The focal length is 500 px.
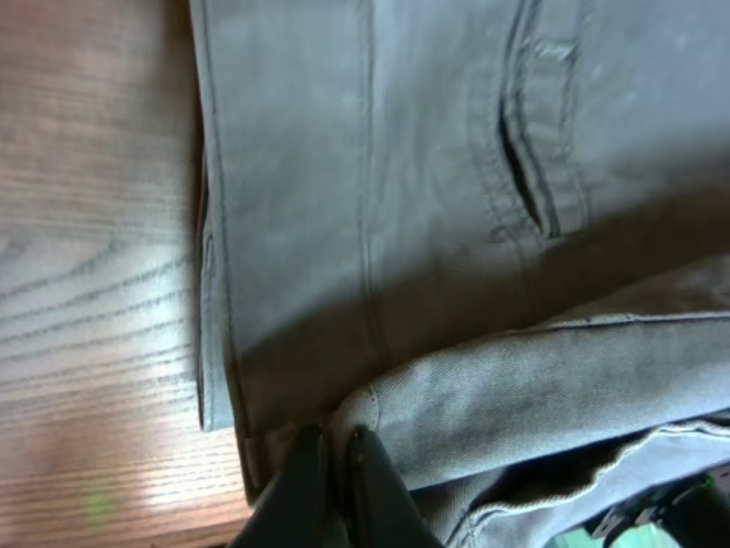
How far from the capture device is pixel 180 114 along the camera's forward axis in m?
0.161

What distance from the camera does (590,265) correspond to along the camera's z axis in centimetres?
25.0

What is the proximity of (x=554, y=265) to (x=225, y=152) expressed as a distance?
0.164 m

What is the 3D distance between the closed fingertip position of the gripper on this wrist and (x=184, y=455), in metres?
0.180

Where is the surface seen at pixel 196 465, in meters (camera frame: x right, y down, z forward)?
(-0.087, 0.098, 0.249)

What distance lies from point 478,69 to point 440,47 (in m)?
0.020

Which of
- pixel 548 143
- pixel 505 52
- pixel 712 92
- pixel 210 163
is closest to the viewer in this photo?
pixel 210 163

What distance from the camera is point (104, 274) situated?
0.587 feet

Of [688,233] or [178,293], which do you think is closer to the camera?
[178,293]

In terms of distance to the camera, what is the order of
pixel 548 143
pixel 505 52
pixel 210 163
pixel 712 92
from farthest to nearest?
pixel 712 92
pixel 548 143
pixel 505 52
pixel 210 163

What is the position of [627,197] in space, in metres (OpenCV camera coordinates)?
(0.130, -0.038, 0.251)

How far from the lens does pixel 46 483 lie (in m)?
0.218

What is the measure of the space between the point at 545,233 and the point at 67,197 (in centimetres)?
20.2

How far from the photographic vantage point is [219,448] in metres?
0.250

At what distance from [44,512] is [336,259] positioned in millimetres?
187

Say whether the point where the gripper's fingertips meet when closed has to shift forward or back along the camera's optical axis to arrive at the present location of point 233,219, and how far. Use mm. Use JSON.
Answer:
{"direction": "forward", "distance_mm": 82}

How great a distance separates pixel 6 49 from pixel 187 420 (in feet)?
0.547

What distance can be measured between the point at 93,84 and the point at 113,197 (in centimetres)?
3.7

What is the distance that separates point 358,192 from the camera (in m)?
0.195

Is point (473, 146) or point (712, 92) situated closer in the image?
point (473, 146)

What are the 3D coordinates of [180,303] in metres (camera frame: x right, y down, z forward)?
(-0.075, 0.012, 0.198)

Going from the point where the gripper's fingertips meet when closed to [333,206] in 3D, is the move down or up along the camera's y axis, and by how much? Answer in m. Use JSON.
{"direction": "up", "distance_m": 0.060}

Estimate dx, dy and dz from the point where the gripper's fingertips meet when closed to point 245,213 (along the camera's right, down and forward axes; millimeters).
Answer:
(-38, -56, 83)

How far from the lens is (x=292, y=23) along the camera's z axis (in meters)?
0.160

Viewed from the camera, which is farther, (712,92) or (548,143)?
(712,92)

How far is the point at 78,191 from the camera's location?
16.0 centimetres

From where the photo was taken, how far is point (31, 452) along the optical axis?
0.677ft
